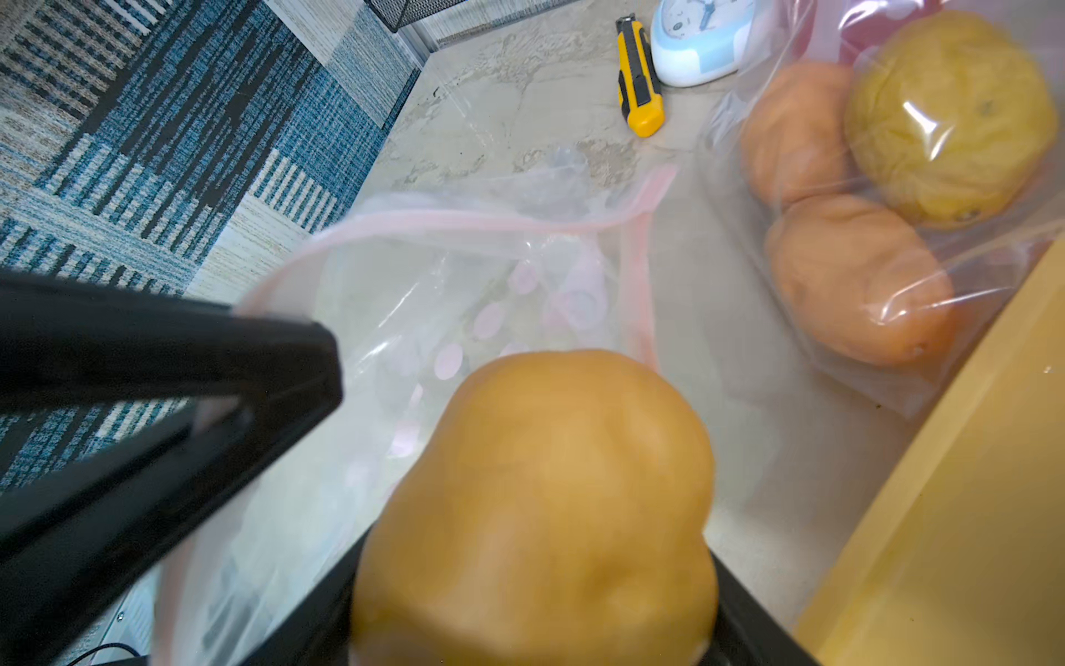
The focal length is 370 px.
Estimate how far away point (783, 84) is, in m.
0.225
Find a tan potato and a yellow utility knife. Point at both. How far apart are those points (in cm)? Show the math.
Tan potato: pixel (863, 283), depth ~ 16.5 cm
Yellow utility knife: pixel (638, 79), depth ~ 34.2 cm
Offset across the image ~ 20.0 cm
Depth offset = 34.2 - 16.5 = 17.7 cm
Distance = sqrt(offset across the image**2 + depth offset**2) = sqrt(20.0**2 + 17.7**2) = 26.7 cm
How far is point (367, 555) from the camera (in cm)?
6.8
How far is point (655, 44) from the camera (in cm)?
33.2
